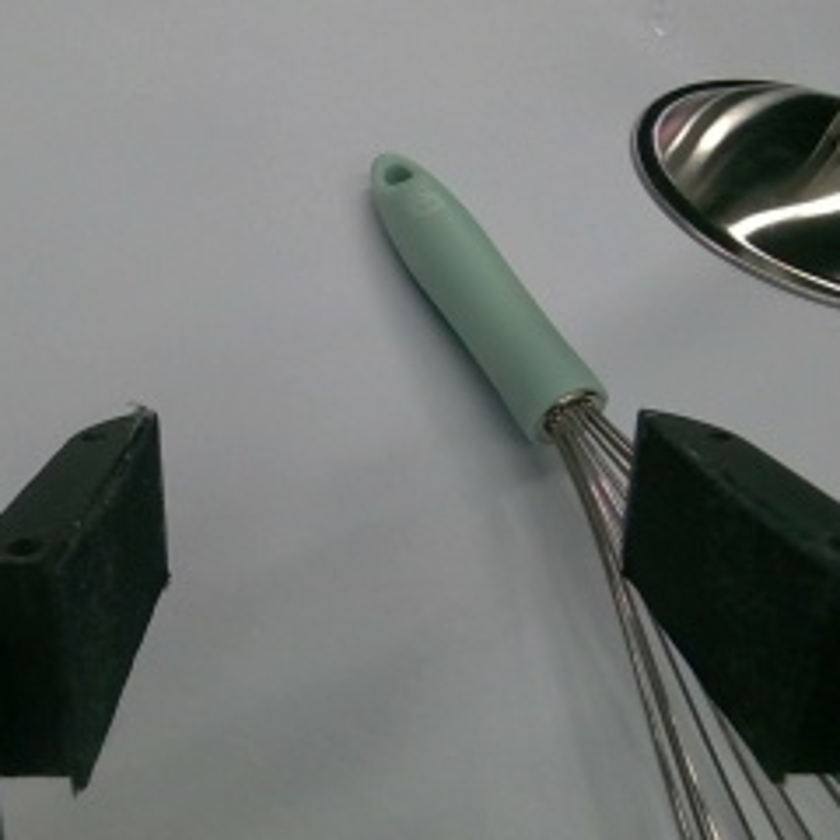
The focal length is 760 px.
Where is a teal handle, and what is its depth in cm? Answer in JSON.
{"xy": [537, 372], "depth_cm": 18.5}
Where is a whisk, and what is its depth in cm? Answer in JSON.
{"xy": [729, 799], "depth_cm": 15.1}
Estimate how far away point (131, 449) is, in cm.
8.9
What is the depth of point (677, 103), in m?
0.314
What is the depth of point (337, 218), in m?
0.256
